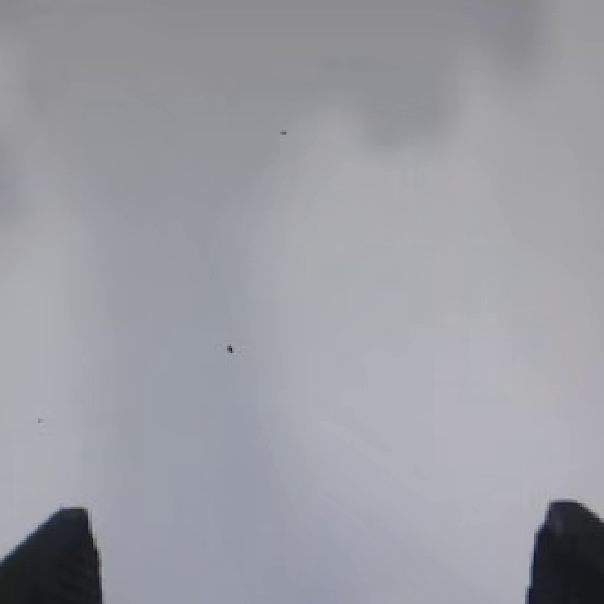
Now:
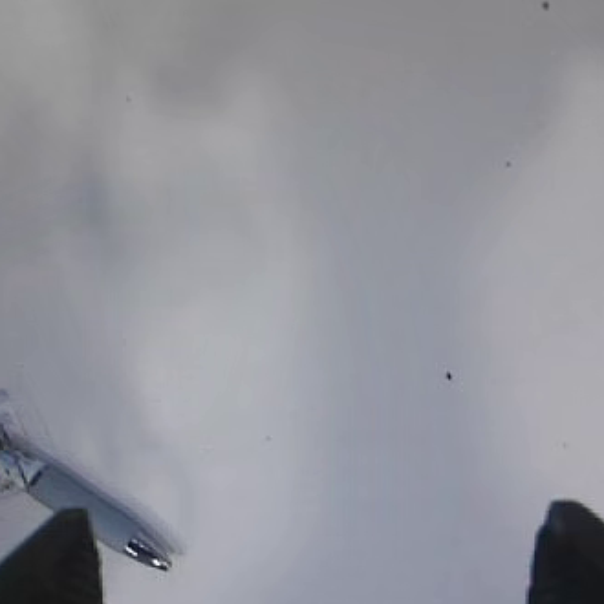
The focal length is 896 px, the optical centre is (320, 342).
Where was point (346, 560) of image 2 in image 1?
[130, 544]
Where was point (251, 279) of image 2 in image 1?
[15, 247]
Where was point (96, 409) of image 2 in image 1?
out of view
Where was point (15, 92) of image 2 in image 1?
out of view
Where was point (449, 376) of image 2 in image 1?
[230, 349]
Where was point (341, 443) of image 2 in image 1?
[120, 422]
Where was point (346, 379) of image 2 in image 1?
[124, 354]
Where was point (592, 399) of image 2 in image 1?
[371, 369]
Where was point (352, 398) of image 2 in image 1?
[130, 373]
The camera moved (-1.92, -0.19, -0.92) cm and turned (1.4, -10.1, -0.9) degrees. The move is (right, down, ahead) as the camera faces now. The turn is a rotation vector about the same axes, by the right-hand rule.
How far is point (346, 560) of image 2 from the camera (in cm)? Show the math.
In image 1: (130, 544)
Lens distortion: small
Without the rotation = (130, 544) rotated by (-1.4, 10.1, 0.9) degrees = (287, 561)
Parallax in x = 287 - 346 = -59 px
Pixels from centre = 287 - 320 = -33 px
Depth = (focal length * move right - pixels from centre * move ahead) / parallax = (896 * (-1.92) - (-33) * (-0.92)) / (-59) = (-1720.32 - 30.36) / (-59) = -1750.68 / (-59) = 29.7 cm
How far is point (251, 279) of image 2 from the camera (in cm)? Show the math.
In image 1: (15, 247)
Lens distortion: small
Without the rotation = (15, 247) rotated by (-1.4, 10.1, 0.9) degrees = (185, 269)
Parallax in x = 185 - 251 = -66 px
Pixels from centre = 185 - 320 = -135 px
Depth = (focal length * move right - pixels from centre * move ahead) / parallax = (896 * (-1.92) - (-135) * (-0.92)) / (-66) = (-1720.32 - 124.2) / (-66) = -1844.52 / (-66) = 27.9 cm
